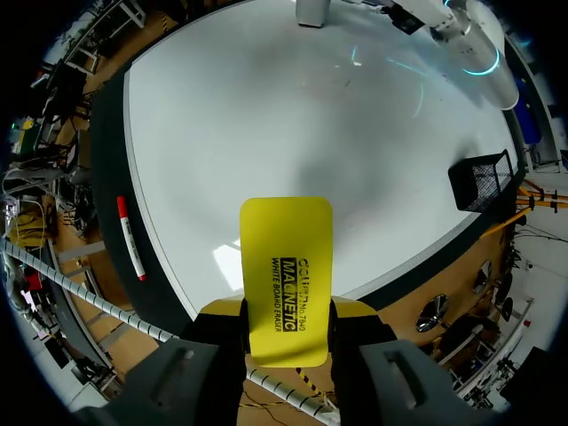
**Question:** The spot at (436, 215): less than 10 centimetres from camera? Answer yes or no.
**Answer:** No

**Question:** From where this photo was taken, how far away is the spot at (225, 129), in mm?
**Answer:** 207

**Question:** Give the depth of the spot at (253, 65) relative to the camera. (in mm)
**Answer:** 196

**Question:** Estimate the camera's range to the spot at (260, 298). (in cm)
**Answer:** 9.2

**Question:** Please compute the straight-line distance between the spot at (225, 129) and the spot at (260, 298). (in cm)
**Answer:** 20.2

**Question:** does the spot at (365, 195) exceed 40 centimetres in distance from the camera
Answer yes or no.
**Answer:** No

